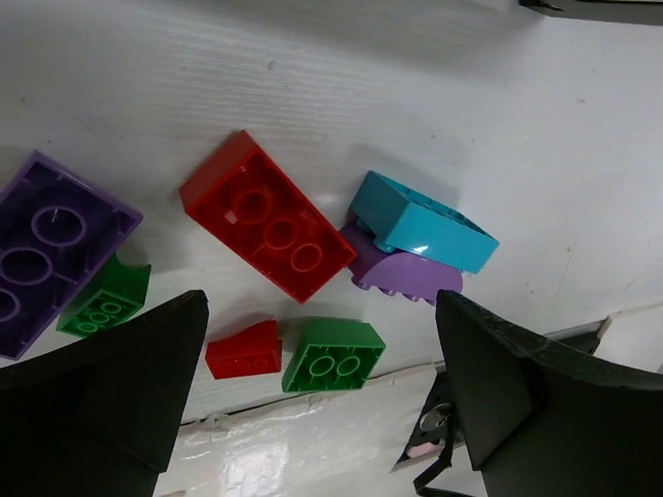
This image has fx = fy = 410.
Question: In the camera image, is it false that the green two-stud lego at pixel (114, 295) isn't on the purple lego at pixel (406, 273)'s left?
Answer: Yes

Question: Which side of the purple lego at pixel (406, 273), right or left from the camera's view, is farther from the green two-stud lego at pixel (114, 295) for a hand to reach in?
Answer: Right

